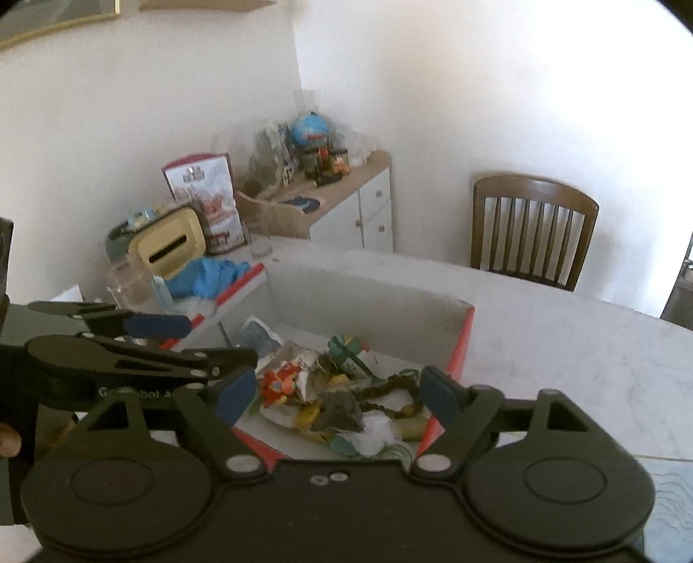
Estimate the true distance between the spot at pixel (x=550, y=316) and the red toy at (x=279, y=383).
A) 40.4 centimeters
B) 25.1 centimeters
A
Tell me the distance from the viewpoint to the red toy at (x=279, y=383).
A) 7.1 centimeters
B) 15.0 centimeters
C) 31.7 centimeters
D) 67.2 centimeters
C
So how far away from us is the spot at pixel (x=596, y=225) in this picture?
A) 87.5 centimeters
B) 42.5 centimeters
A
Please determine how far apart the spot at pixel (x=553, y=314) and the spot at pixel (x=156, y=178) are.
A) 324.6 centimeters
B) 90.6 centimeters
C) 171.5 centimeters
B
